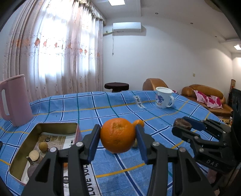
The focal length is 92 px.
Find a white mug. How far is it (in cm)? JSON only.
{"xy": [163, 97], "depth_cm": 43.3}
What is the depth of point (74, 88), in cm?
147.7
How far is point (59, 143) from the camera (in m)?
0.20
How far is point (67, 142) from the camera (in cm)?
20.9
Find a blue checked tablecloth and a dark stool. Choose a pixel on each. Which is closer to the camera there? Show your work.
Blue checked tablecloth: pixel (105, 105), depth ≈ 44.1 cm
Dark stool: pixel (116, 86), depth ≈ 209.6 cm
Comparison: 44.1 < 209.6
Closer to the camera: blue checked tablecloth
